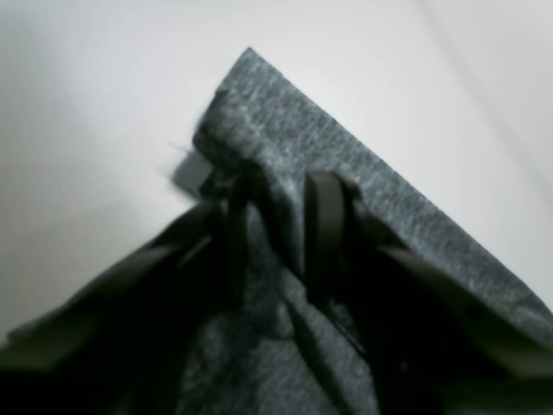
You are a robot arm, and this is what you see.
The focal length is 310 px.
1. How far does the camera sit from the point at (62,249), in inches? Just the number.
4.8
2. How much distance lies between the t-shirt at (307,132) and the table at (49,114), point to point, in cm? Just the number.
11.7
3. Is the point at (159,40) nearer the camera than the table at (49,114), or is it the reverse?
table at (49,114)
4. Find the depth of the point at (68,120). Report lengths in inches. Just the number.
5.2
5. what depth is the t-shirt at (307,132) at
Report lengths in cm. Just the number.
16.5
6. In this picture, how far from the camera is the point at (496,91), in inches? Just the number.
8.8
